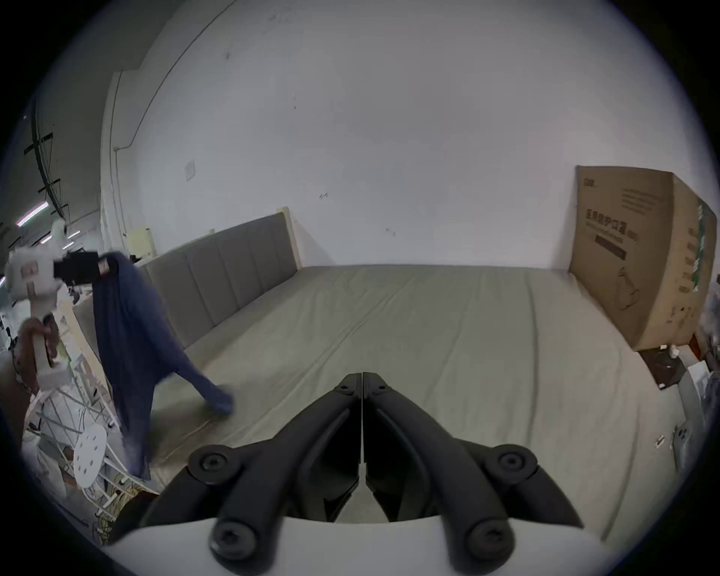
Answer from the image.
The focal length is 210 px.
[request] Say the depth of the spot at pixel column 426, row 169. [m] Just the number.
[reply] 0.814
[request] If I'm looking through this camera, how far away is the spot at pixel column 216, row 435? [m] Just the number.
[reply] 0.313
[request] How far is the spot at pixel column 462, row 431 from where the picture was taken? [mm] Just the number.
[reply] 283
